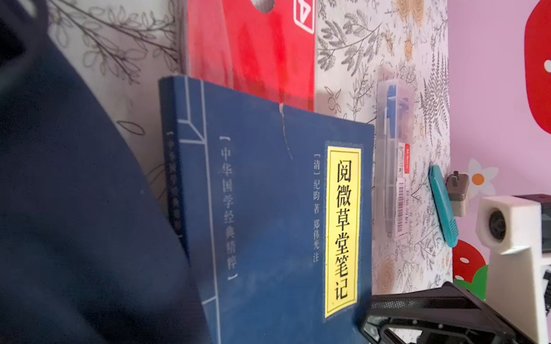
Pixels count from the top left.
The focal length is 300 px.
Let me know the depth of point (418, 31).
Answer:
Close to 316 mm.
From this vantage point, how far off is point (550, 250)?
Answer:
It's 162 mm away.
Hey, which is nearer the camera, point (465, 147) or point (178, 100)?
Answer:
It's point (178, 100).
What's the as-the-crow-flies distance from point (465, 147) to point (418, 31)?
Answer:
It comes to 237 mm.
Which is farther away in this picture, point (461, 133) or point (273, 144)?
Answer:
The more distant is point (461, 133).
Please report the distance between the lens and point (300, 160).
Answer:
It's about 142 mm away.
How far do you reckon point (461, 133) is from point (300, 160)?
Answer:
The distance is about 433 mm.
